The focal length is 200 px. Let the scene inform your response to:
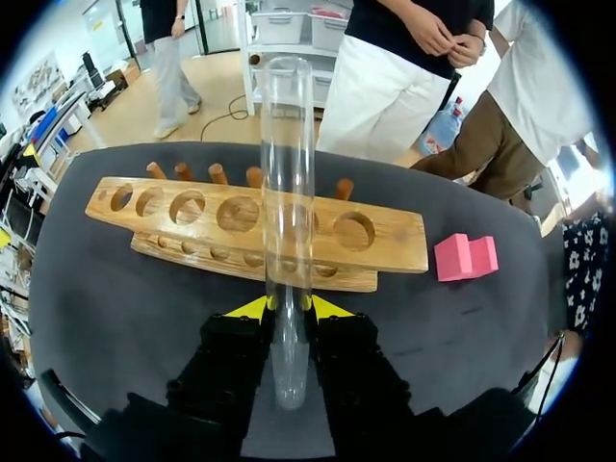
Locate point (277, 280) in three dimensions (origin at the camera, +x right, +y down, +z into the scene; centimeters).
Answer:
(-0.8, 2.4, 8.6)

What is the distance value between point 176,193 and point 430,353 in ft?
0.839

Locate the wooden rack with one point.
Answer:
(242, 217)

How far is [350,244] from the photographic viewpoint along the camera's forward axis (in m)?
0.100

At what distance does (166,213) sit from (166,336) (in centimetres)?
12.6

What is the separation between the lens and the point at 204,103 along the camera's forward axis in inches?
57.07

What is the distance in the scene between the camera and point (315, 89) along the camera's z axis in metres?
1.125

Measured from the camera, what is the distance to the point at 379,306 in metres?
0.162

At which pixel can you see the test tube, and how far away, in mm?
(287, 192), 80 mm

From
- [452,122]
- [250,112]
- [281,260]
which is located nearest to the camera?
[281,260]

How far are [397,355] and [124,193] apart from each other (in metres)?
0.262

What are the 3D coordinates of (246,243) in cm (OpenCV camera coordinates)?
(-2.3, 0.9, 9.5)

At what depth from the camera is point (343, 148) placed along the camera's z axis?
2.057 feet

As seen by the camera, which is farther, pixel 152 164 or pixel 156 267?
pixel 156 267

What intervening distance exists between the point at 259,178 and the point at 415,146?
5.419ft

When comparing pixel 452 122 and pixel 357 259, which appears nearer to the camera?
pixel 357 259

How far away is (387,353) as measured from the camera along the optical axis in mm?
143

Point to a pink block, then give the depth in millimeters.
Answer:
[464,256], 146 millimeters

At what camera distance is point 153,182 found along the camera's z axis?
10.6 centimetres

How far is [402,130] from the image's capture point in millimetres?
556
